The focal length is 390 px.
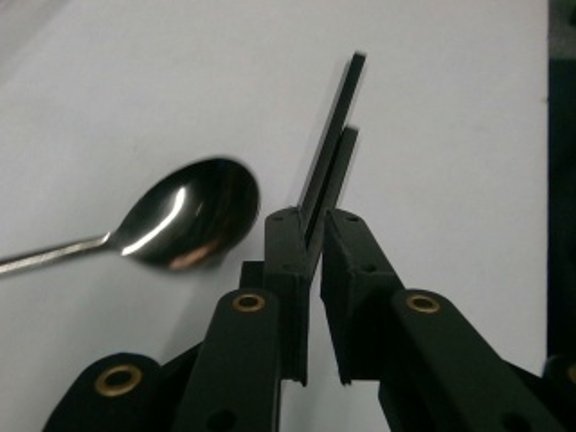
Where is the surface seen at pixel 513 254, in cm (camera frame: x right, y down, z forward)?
(8.9, 1.5, 15.5)

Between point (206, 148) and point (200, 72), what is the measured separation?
1.67 inches

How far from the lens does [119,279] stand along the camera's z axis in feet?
0.425

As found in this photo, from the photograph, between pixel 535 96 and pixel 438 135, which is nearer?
pixel 438 135

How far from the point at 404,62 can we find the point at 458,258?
10.5cm

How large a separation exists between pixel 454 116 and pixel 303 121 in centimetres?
7.3

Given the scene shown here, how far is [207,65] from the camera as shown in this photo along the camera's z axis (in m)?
0.180

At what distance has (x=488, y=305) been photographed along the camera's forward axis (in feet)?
0.472

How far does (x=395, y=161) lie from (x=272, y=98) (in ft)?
0.200

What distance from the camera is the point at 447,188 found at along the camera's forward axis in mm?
166

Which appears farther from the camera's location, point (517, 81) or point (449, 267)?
point (517, 81)

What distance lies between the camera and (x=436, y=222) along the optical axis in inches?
6.18

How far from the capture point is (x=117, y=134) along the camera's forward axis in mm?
156

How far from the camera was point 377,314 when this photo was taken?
74mm

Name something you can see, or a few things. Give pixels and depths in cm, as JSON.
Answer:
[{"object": "spoon", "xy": [182, 215], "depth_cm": 13.1}]

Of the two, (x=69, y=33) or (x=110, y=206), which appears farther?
(x=69, y=33)

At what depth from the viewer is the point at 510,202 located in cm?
16.7

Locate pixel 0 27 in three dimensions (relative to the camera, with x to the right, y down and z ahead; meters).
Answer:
(-0.132, -0.086, 0.174)
